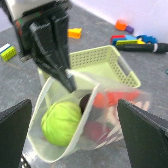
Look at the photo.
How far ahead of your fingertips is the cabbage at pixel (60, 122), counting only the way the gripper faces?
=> 49mm ahead.
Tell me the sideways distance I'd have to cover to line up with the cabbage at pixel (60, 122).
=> It comes to 29mm left.
